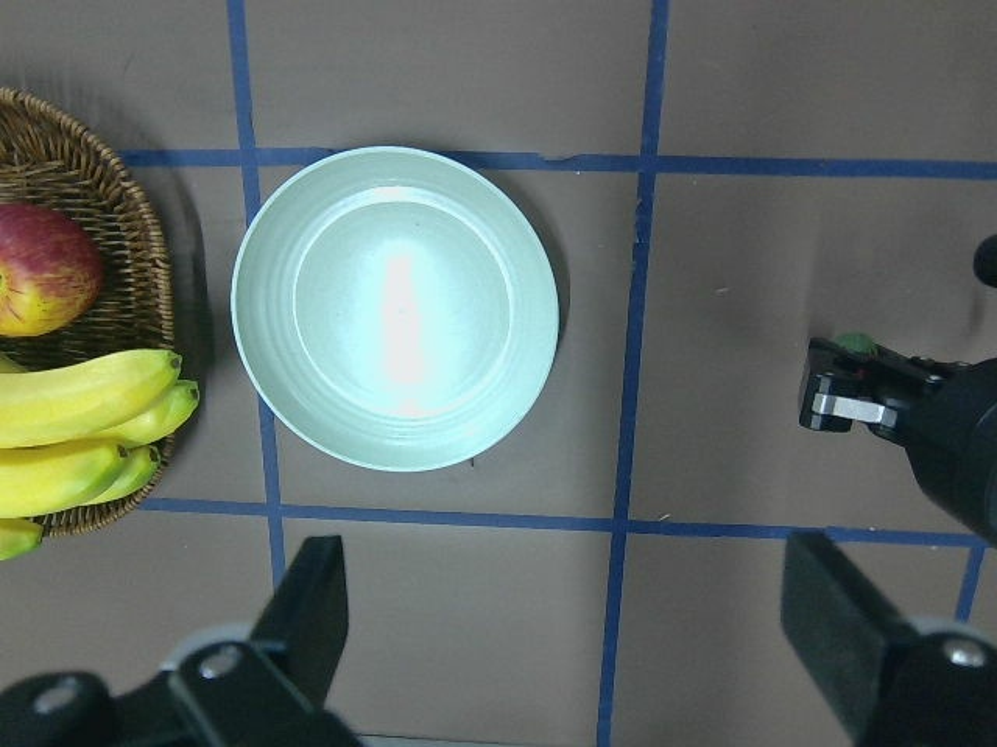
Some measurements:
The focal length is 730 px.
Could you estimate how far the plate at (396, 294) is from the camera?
45.2 centimetres
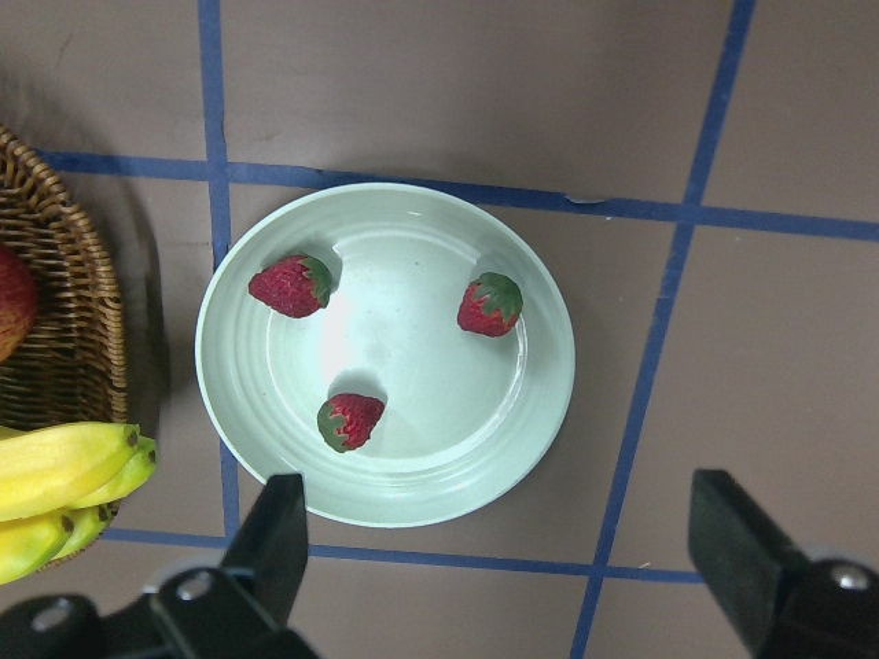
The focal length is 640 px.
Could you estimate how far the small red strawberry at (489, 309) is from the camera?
31.4 centimetres
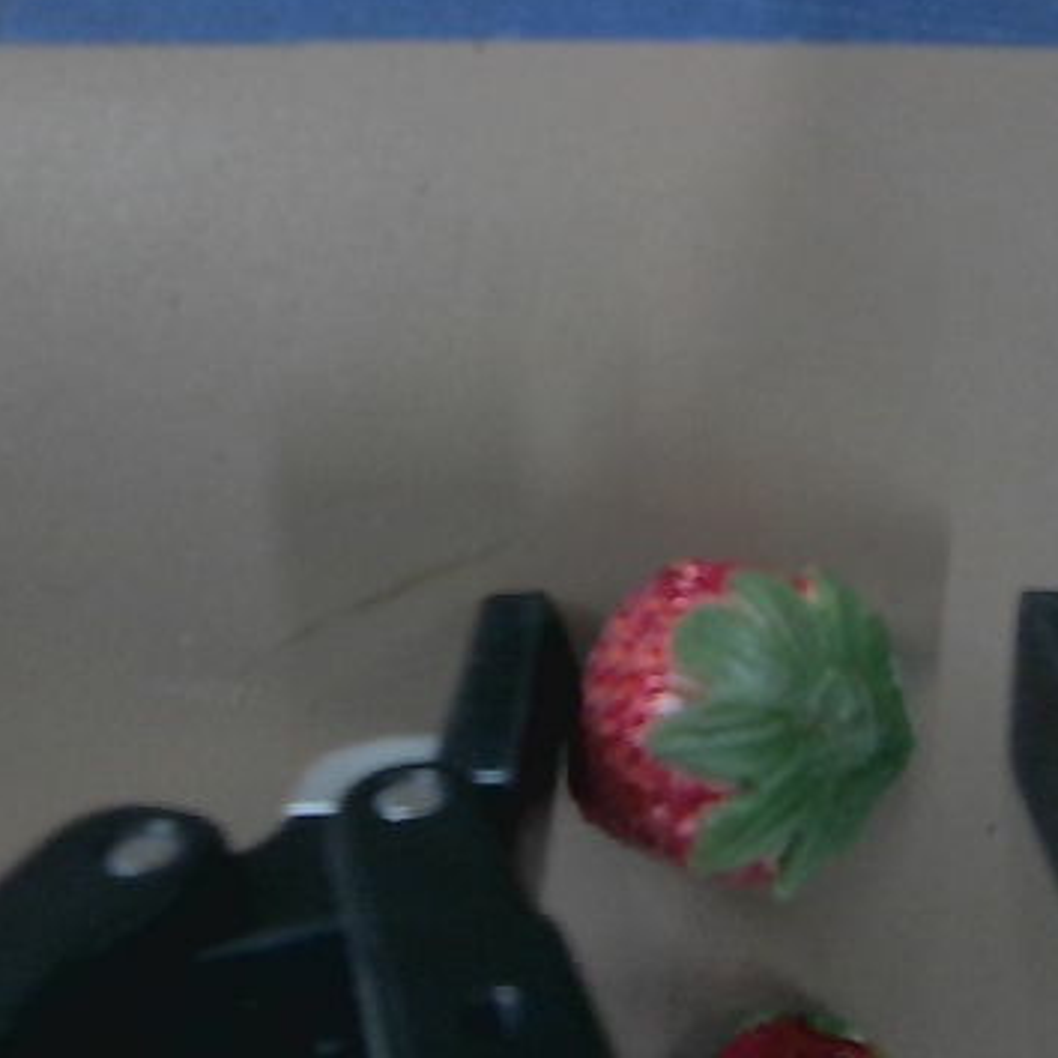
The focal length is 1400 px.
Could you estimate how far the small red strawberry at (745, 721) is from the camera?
12.6 centimetres
